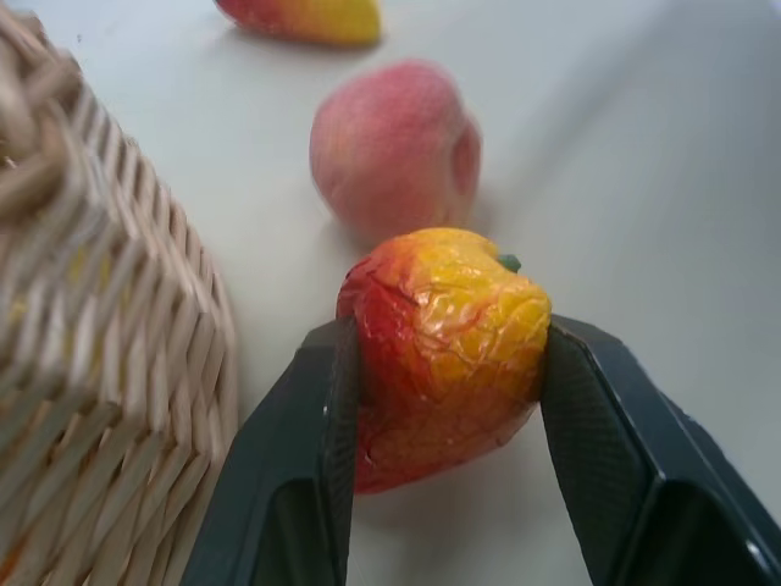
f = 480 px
The fruit has a width of 1.3 in.
The estimate for the length of the fruit is 1.9 in.
Measured from the camera, the fruit is 3.3 in away.
